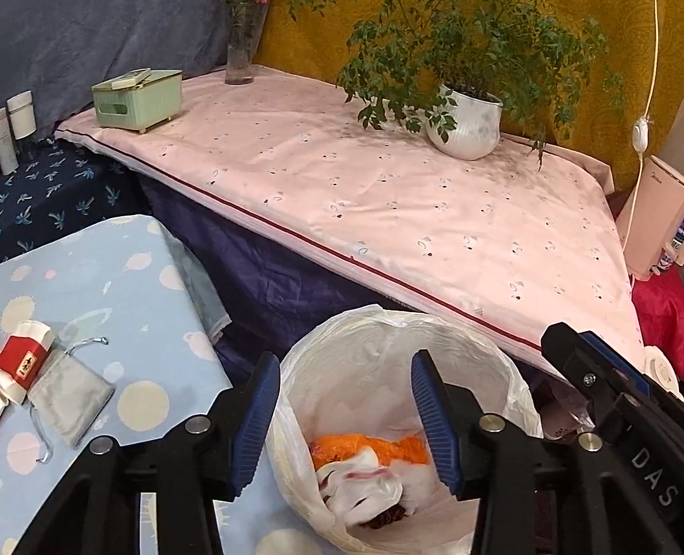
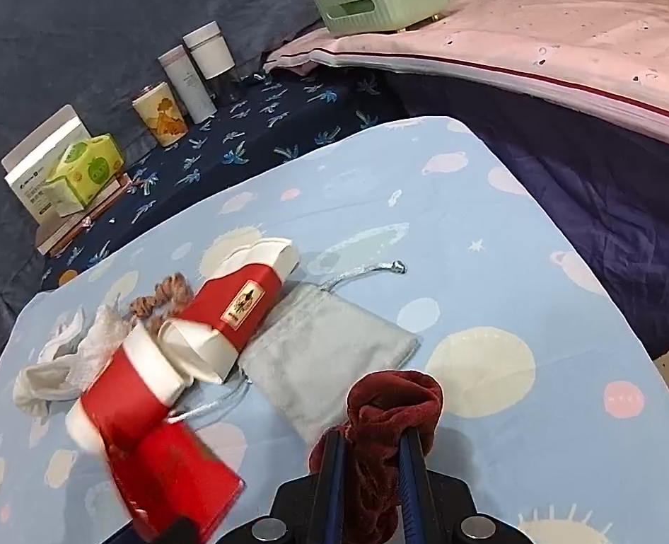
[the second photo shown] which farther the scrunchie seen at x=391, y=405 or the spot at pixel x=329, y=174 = The spot at pixel x=329, y=174
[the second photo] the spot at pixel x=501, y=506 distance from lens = 5.7 in
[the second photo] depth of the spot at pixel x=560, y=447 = 6.0 in
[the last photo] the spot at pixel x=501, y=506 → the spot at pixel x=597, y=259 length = 23.8 in
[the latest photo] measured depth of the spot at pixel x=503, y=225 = 10.4 in
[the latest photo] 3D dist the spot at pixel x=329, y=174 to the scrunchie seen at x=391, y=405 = 12.1 in
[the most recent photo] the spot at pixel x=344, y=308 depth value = 10.0 in
